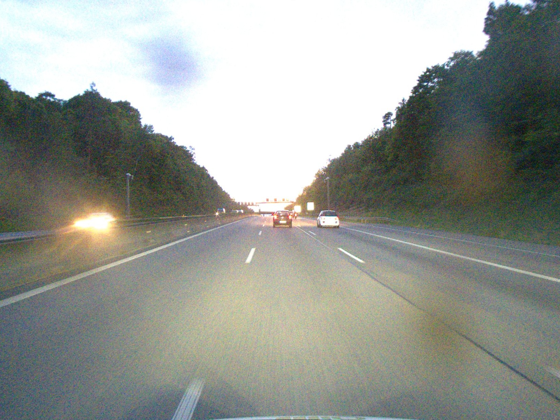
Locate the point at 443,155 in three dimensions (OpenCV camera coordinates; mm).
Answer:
(20051, -6328, 69017)

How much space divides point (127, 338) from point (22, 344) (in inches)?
45.1

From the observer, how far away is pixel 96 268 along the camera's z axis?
14536 millimetres

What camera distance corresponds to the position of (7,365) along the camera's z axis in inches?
218

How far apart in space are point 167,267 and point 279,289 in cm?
509

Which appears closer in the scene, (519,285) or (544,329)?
(544,329)

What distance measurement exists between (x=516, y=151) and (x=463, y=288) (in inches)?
1763

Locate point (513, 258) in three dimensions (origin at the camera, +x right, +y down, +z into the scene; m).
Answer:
(7.51, 1.50, 18.06)

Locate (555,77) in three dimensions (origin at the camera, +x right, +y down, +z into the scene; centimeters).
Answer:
(2380, -1093, 4835)

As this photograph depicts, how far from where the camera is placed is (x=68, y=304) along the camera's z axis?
9.08 metres

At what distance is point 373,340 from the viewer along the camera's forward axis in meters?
6.66

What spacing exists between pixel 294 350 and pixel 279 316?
198 centimetres

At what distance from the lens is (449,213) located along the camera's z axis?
49.6 meters

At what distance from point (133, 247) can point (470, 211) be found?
1246 inches

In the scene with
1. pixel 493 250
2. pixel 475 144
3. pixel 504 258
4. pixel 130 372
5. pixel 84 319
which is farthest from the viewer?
pixel 475 144

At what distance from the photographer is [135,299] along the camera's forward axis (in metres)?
9.60

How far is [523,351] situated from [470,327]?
1327 millimetres

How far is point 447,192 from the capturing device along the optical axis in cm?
5717

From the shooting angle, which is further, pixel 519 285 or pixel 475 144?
pixel 475 144

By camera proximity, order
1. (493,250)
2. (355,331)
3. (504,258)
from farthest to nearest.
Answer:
(493,250) > (504,258) > (355,331)

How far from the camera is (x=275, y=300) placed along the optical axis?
31.9ft

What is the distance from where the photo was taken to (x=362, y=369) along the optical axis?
5358 millimetres

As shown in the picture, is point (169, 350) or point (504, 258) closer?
point (169, 350)
